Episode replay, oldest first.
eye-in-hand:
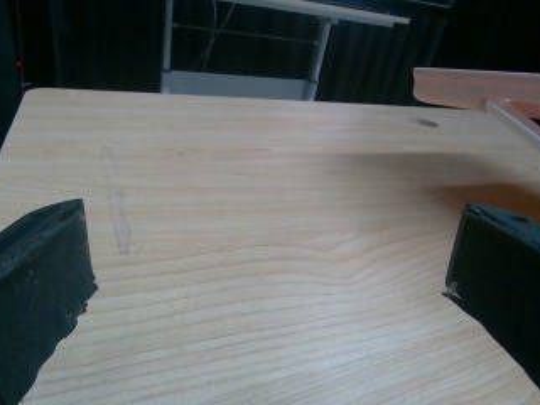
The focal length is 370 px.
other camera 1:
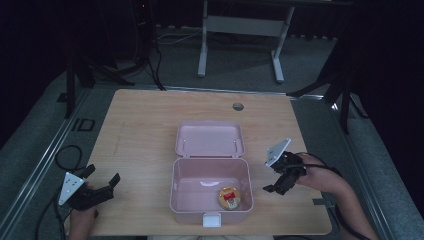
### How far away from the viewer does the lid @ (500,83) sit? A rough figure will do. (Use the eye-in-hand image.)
27 centimetres from the camera.

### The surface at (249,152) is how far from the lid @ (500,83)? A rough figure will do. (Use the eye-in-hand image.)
I'd say 19 centimetres.

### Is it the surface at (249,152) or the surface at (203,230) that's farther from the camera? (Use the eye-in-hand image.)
The farther one is the surface at (249,152).

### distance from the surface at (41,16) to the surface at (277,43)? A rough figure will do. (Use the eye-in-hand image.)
Best guess: 73 centimetres.

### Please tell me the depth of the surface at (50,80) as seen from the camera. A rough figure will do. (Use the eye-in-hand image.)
About 98 centimetres.

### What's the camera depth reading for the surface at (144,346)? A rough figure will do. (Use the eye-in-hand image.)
Close to 14 centimetres.

